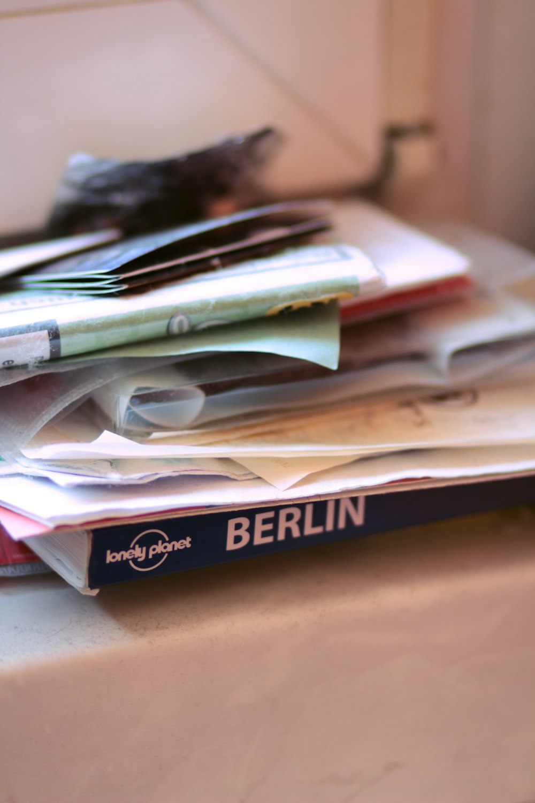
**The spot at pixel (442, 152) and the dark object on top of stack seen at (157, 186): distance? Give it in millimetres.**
140 millimetres

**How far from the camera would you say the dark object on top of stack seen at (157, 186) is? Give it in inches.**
13.7 inches

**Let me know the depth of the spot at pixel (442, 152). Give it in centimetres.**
43.8 centimetres

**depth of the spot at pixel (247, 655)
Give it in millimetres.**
289 millimetres

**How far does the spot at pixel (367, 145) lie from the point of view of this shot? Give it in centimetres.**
40.4 centimetres

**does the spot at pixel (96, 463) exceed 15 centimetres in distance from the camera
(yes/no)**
Yes

